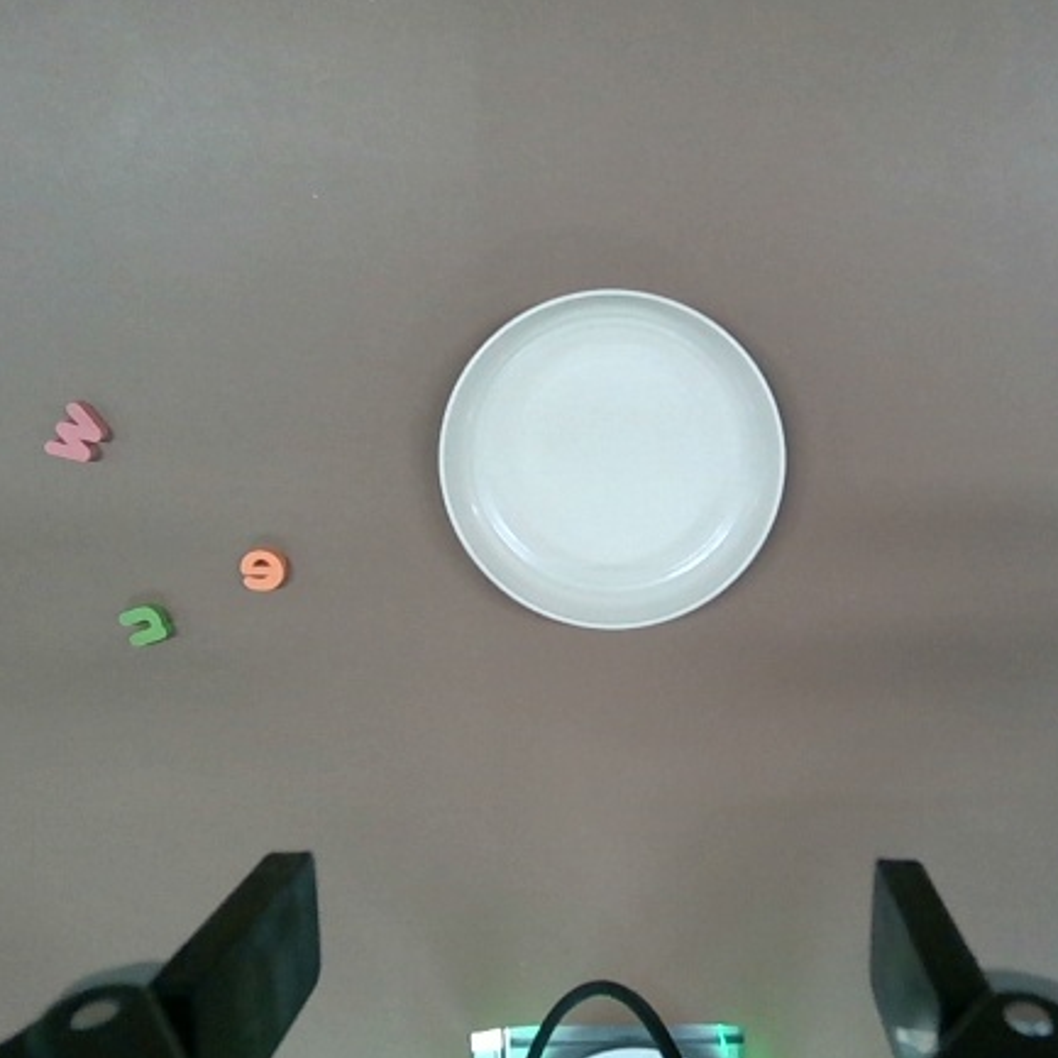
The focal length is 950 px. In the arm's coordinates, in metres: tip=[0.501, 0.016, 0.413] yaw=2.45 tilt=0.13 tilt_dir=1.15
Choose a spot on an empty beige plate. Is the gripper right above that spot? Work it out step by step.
Empty beige plate: pixel (614, 460)
Spot straight below the gripper: (615, 469)
Offset right in the picture ≈ -0.001 m
Offset up in the picture ≈ 0.006 m
Picture right, in the arm's axes = (cos(yaw), sin(yaw)) = (cos(2.45), sin(2.45)) = (-0.770, 0.638)
Picture up, in the arm's axes = (-sin(yaw), cos(yaw)) = (-0.638, -0.770)
Move = offset right × picture right + offset up × picture up = -0.001 × (-0.770, 0.638) + 0.006 × (-0.638, -0.770) = (-0.003, -0.005) m
New position = tip + move = (0.501, 0.016) + (-0.003, -0.005) = (0.498, 0.011) m
Distance to move = √((-0.003)² + (-0.005)²) = 0.006 m
Lined up (within 0.02 m)? 0.006 < 0.02, so yes
